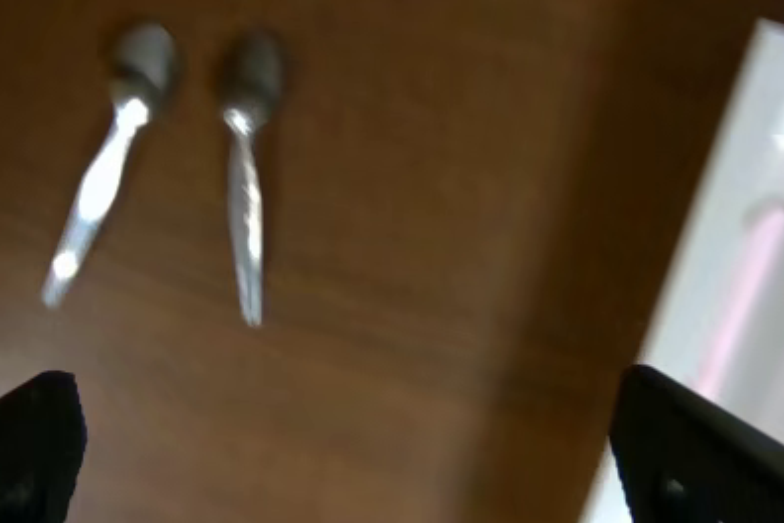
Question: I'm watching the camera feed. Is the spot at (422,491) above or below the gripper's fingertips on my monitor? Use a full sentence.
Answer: The spot at (422,491) appears below the gripper's fingertips in the shot.

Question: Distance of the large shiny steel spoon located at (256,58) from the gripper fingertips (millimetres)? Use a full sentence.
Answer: From the fingertips, the distance to the large shiny steel spoon located at (256,58) comes to 206 mm.

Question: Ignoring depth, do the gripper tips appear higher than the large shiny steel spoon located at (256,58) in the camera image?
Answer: No.

